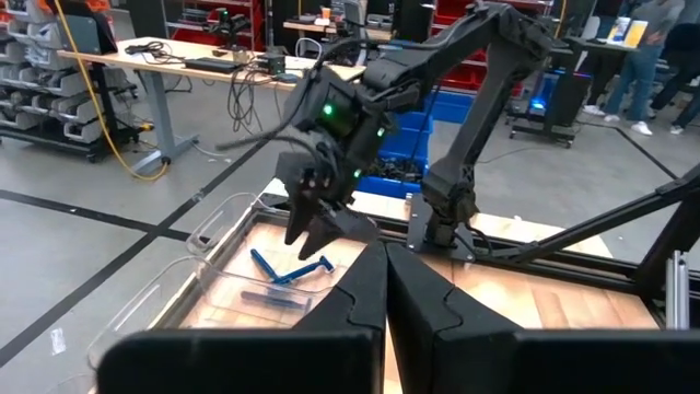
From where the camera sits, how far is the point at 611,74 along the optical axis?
3505mm

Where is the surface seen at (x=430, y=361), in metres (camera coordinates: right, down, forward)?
(0.013, 0.028, 0.061)

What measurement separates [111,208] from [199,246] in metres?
1.946

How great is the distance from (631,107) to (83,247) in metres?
4.784

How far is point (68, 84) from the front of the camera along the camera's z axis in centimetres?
226.5

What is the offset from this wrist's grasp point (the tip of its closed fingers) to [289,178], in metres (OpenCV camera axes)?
(-0.087, -0.045, 0.317)

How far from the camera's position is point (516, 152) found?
3.268m

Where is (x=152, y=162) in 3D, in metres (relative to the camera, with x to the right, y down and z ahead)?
(-1.443, -0.273, 2.533)

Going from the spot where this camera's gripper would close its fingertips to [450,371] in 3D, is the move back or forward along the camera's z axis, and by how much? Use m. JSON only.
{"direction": "back", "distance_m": 0.057}

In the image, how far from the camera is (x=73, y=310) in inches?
57.57

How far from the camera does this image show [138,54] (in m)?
2.115

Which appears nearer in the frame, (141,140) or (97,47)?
(97,47)

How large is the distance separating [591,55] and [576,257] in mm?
3634

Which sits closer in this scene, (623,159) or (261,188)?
(261,188)

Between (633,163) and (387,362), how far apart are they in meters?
3.870

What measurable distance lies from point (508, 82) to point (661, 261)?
0.396 meters

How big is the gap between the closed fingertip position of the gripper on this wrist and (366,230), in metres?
0.300

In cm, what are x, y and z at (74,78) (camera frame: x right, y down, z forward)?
(-181.7, -79.8, 228.7)

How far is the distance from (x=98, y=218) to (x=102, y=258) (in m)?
0.377

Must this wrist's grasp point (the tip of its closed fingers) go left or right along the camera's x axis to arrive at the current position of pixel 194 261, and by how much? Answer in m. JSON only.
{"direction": "left", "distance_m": 0.253}

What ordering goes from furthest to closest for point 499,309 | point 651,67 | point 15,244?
point 651,67
point 15,244
point 499,309

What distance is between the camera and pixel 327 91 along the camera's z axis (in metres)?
0.378

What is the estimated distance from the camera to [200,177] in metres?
2.452

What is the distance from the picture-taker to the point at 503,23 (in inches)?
18.72

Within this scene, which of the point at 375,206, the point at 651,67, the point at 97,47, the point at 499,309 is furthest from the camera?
the point at 651,67

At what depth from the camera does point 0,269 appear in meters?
1.607
